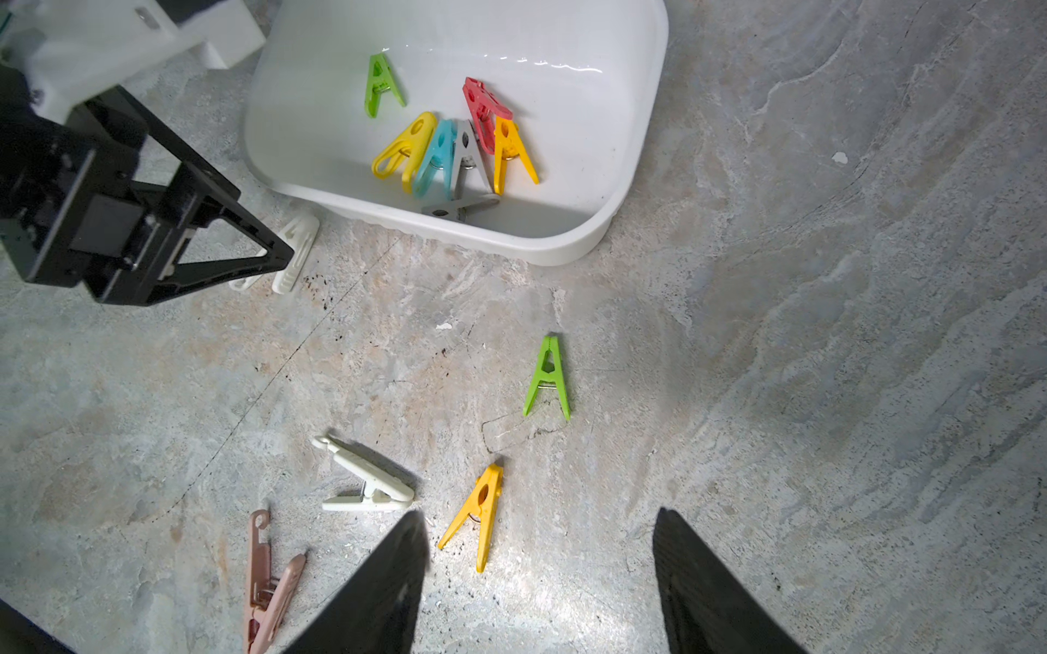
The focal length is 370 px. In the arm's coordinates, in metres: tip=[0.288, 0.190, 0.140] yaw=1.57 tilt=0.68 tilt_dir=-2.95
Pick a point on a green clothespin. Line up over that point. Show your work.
Green clothespin: at (547, 377)
Where the gripper would land: (568, 458)
Offset right in the image: about -0.012 m
Offset up in the image: about 0.045 m
Image right, in the arm's axes = (cos(yaw), sin(yaw)) = (cos(1.57), sin(1.57)) = (0.001, 1.000)
Image up, in the arm's axes = (-sin(yaw), cos(yaw)) = (-1.000, 0.001)
Move = offset right * image right + offset up * image up = -0.012 * (0.001, 1.000) + 0.045 * (-1.000, 0.001) = (-0.045, -0.012) m
Target = tip + move = (0.288, 0.190) + (-0.045, -0.012) = (0.243, 0.178) m
Length of the move = sqrt((-0.045)^2 + (-0.012)^2) = 0.047 m
Already lined up (within 0.02 m)? 0.047 >= 0.02, so no
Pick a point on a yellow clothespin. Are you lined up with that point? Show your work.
Yellow clothespin: at (481, 502)
Where the gripper would land: (568, 458)
Offset right in the image: about -0.052 m
Offset up in the image: about -0.025 m
Image right, in the arm's axes = (cos(yaw), sin(yaw)) = (cos(1.57), sin(1.57)) = (0.001, 1.000)
Image up, in the arm's axes = (-sin(yaw), cos(yaw)) = (-1.000, 0.001)
Move = offset right * image right + offset up * image up = -0.052 * (0.001, 1.000) + (-0.025) * (-1.000, 0.001) = (0.025, -0.052) m
Target = tip + move = (0.288, 0.190) + (0.025, -0.052) = (0.313, 0.138) m
Length of the move = sqrt(0.025^2 + (-0.052)^2) = 0.058 m
Lined up (within 0.02 m)? 0.058 >= 0.02, so no
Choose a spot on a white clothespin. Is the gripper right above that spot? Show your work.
White clothespin: at (387, 494)
Where the gripper would land: (568, 458)
Offset right in the image: about -0.115 m
Offset up in the image: about -0.023 m
Image right, in the arm's axes = (cos(yaw), sin(yaw)) = (cos(1.57), sin(1.57)) = (0.001, 1.000)
Image up, in the arm's axes = (-sin(yaw), cos(yaw)) = (-1.000, 0.001)
Move = offset right * image right + offset up * image up = -0.115 * (0.001, 1.000) + (-0.023) * (-1.000, 0.001) = (0.023, -0.115) m
Target = tip + move = (0.288, 0.190) + (0.023, -0.115) = (0.311, 0.075) m
Length of the move = sqrt(0.023^2 + (-0.115)^2) = 0.117 m
Lined up (within 0.02 m)? 0.117 >= 0.02, so no
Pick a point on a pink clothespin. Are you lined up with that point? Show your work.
Pink clothespin: at (485, 107)
Where the gripper would land: (568, 458)
Offset right in the image: about -0.056 m
Offset up in the image: about 0.224 m
Image right, in the arm's axes = (cos(yaw), sin(yaw)) = (cos(1.57), sin(1.57)) = (0.001, 1.000)
Image up, in the arm's axes = (-sin(yaw), cos(yaw)) = (-1.000, 0.001)
Move = offset right * image right + offset up * image up = -0.056 * (0.001, 1.000) + 0.224 * (-1.000, 0.001) = (-0.224, -0.056) m
Target = tip + move = (0.288, 0.190) + (-0.224, -0.056) = (0.064, 0.134) m
Length of the move = sqrt((-0.224)^2 + (-0.056)^2) = 0.231 m
Lined up (within 0.02 m)? 0.231 >= 0.02, so no
